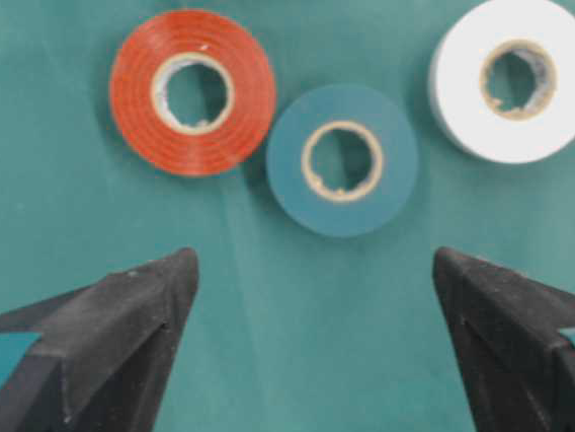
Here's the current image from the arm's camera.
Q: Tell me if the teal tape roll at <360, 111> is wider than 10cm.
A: no
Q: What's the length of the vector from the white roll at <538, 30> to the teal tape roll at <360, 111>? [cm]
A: 9.0cm
